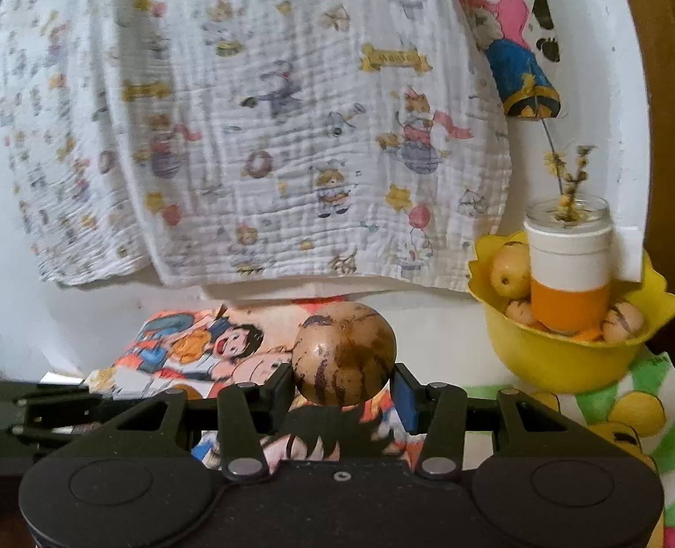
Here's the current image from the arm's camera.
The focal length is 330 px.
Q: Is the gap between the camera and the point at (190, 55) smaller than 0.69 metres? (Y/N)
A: Y.
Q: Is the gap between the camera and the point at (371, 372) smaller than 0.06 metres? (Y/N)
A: N.
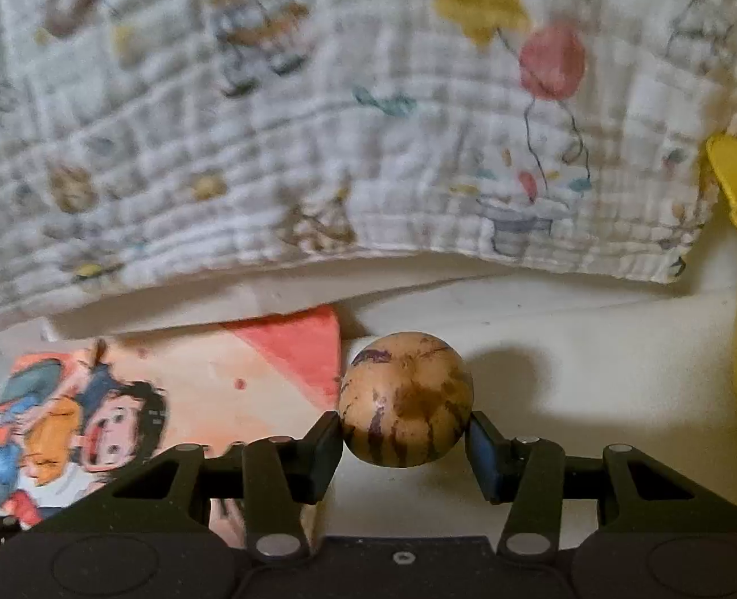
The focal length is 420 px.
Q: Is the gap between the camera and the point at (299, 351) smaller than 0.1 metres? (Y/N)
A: N.
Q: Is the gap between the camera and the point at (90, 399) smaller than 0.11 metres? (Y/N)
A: N.
